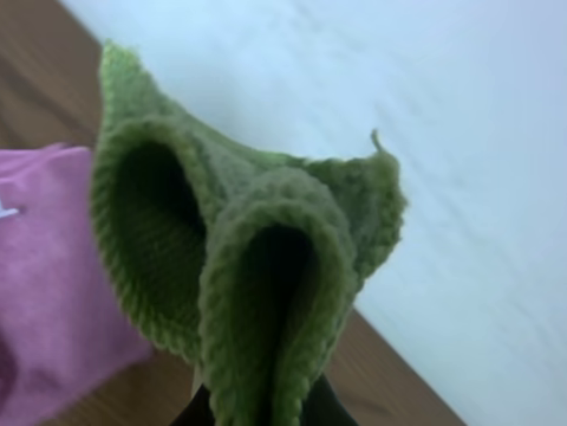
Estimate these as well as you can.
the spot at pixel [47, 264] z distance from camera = 8.5 inches.
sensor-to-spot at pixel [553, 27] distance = 10.8 inches.
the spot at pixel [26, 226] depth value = 8.6 inches.
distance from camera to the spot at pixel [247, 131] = 14.2 inches.
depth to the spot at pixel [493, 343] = 17.0 inches.
